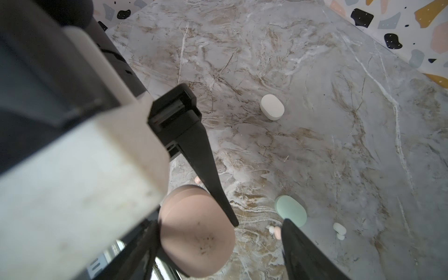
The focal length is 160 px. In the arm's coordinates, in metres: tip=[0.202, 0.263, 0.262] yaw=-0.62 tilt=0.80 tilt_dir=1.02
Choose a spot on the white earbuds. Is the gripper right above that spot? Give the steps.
White earbuds: pixel (340, 229)
Where the gripper would land: (220, 225)
Error right in the image ≈ 0.212 m
Error up in the image ≈ -0.040 m
Image right, in the arm's axes = (cos(yaw), sin(yaw)) = (cos(-0.62), sin(-0.62)) = (0.814, -0.581)
Image up, in the arm's axes = (-sin(yaw), cos(yaw)) = (0.581, 0.814)
Move = error right × image right + error up × image up = 0.212 × (0.814, -0.581) + (-0.040) × (0.581, 0.814) = (0.149, -0.156) m
Goal = tip + move = (0.202, 0.263) + (0.149, -0.156) = (0.351, 0.107) m
Distance to move = √(0.149² + (-0.156)²) = 0.216 m
Lined up (within 0.02 m)? 0.216 ≥ 0.02, so no
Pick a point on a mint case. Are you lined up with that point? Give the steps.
Mint case: pixel (290, 213)
Where the gripper would land: (220, 225)
Error right in the image ≈ 0.121 m
Error up in the image ≈ -0.012 m (measured parallel to the ground, though from here the point appears above the landing spot)
Image right, in the arm's axes = (cos(yaw), sin(yaw)) = (cos(-0.62), sin(-0.62)) = (0.814, -0.581)
Image up, in the arm's axes = (-sin(yaw), cos(yaw)) = (0.581, 0.814)
Move = error right × image right + error up × image up = 0.121 × (0.814, -0.581) + (-0.012) × (0.581, 0.814) = (0.092, -0.080) m
Goal = tip + move = (0.202, 0.263) + (0.092, -0.080) = (0.294, 0.183) m
Distance to move = √(0.092² + (-0.080)²) = 0.122 m
Lined up (within 0.02 m)? 0.122 ≥ 0.02, so no
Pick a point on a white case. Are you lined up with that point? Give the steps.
White case: pixel (271, 106)
Where the gripper would land: (220, 225)
Error right in the image ≈ 0.106 m
Error up in the image ≈ 0.199 m
Image right, in the arm's axes = (cos(yaw), sin(yaw)) = (cos(-0.62), sin(-0.62)) = (0.814, -0.581)
Image up, in the arm's axes = (-sin(yaw), cos(yaw)) = (0.581, 0.814)
Move = error right × image right + error up × image up = 0.106 × (0.814, -0.581) + 0.199 × (0.581, 0.814) = (0.202, 0.100) m
Goal = tip + move = (0.202, 0.263) + (0.202, 0.100) = (0.404, 0.363) m
Distance to move = √(0.202² + 0.100²) = 0.225 m
Lined up (within 0.02 m)? 0.225 ≥ 0.02, so no
